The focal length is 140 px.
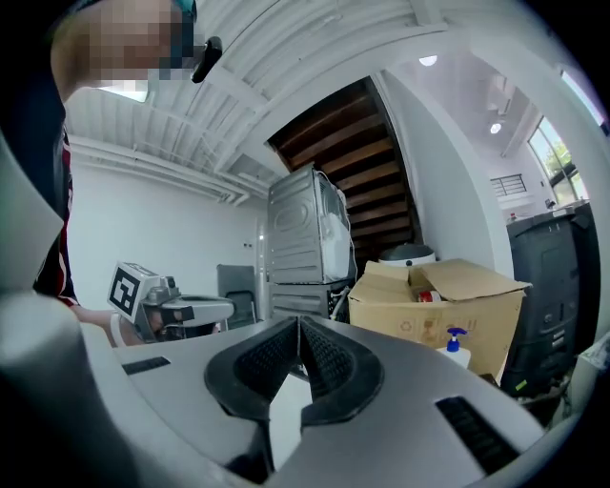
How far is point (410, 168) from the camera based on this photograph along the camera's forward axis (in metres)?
1.43

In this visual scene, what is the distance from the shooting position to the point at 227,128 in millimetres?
1269

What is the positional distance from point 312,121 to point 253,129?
1.981 ft

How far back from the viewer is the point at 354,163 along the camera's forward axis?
1435 mm

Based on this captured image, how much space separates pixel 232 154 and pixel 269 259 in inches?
53.36

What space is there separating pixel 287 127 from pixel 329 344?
1948mm

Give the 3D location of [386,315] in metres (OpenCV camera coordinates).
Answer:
(0.226, 0.206, 0.348)

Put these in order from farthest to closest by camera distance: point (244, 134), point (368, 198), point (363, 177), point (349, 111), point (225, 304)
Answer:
point (368, 198) → point (363, 177) → point (244, 134) → point (349, 111) → point (225, 304)

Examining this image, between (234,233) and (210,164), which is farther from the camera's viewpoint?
(234,233)

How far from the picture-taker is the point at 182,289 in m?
1.53

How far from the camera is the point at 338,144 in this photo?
133.1cm

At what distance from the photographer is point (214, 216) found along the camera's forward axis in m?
2.08

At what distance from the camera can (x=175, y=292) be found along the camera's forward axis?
189 mm

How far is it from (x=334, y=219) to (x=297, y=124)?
4.065 feet

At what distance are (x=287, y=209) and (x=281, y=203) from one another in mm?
83

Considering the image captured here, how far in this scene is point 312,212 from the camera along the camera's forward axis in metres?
0.90

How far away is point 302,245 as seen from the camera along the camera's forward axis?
0.91m

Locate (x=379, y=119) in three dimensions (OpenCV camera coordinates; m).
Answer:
(0.708, -1.181, 1.039)

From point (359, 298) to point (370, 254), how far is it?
194.8 centimetres

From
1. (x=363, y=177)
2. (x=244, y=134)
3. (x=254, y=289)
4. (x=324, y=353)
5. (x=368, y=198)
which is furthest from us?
(x=254, y=289)

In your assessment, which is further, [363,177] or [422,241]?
[422,241]

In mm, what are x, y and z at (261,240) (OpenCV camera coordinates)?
(-838, -36, 2649)

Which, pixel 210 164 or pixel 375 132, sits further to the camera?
pixel 210 164
